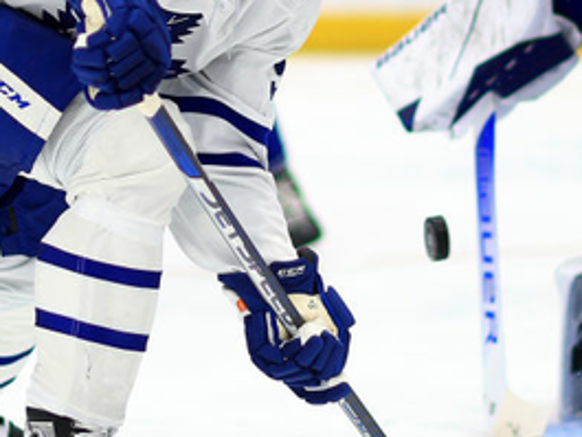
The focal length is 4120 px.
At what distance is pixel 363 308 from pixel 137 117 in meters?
3.00

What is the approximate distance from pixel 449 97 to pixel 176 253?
274cm

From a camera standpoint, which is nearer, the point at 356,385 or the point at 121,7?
the point at 121,7

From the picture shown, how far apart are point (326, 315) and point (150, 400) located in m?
1.51

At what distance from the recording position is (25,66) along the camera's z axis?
4519 millimetres

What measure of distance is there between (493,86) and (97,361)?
1.67m

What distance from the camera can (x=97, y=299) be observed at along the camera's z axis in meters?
4.37

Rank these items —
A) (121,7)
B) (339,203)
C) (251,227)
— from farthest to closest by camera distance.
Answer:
(339,203) > (251,227) > (121,7)

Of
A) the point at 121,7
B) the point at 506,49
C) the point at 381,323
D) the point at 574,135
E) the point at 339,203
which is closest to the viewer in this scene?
the point at 121,7

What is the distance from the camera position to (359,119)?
39.6ft

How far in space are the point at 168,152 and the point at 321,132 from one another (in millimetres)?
7164

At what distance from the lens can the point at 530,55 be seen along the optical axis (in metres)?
5.96

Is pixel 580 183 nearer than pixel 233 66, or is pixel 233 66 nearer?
pixel 233 66

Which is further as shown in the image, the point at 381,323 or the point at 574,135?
the point at 574,135

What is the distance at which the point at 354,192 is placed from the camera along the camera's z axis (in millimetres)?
9773

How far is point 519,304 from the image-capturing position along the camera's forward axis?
7.48 meters

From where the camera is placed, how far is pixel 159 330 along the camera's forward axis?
23.1 feet

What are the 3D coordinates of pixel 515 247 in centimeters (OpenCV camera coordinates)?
(46, 6, 855)

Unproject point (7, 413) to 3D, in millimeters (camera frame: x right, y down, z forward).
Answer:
(-406, 280, 5924)

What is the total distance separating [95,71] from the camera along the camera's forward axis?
4091mm

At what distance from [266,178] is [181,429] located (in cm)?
95

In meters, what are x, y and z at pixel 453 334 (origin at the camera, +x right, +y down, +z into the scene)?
(0.27, 0.20, 6.94)

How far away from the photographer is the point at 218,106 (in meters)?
4.87
